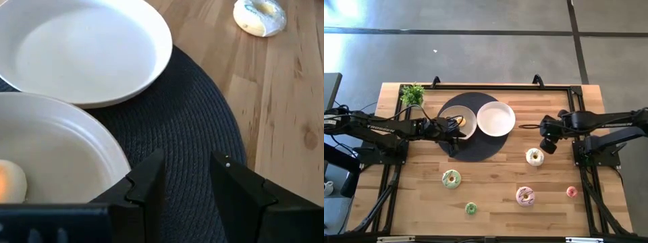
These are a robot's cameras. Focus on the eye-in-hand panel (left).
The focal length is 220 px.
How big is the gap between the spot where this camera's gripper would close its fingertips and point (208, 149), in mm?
119

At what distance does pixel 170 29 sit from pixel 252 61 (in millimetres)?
125

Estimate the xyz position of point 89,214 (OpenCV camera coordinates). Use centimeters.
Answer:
(-1.1, 1.5, 3.5)

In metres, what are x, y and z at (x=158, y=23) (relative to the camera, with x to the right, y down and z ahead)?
(-0.004, -0.126, 0.282)

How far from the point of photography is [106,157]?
18.3 centimetres

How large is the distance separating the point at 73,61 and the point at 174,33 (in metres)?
0.14

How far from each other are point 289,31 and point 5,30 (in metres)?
0.41

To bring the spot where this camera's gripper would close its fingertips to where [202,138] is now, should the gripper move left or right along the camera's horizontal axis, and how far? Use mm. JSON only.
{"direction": "right", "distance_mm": 27}

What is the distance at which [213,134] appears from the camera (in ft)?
0.76

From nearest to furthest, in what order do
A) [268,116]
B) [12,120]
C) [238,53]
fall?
[12,120], [268,116], [238,53]

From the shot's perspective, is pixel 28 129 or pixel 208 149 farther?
pixel 208 149

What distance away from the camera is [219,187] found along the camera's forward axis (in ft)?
0.30

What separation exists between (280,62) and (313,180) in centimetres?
17.7

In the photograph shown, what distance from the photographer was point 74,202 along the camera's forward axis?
0.566 ft

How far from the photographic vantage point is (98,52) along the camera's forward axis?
265 millimetres

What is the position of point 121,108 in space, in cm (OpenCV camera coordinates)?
(-4.2, -1.3, 23.2)

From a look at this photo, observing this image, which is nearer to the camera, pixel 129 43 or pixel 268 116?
pixel 268 116

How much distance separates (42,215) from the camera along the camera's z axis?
3.5cm

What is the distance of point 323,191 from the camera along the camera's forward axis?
218mm

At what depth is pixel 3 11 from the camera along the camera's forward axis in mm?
249

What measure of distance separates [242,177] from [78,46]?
25.4 centimetres

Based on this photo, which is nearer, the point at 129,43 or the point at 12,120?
the point at 12,120

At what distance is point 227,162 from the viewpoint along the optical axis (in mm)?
89

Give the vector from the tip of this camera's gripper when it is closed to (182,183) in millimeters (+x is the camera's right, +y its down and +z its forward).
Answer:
(4, 37, 92)

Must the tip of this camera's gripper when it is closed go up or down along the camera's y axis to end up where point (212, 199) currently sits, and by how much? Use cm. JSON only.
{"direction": "down", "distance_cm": 5.1}

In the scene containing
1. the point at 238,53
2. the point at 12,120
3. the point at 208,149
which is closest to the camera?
the point at 12,120

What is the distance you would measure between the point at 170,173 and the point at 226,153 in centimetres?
6.4
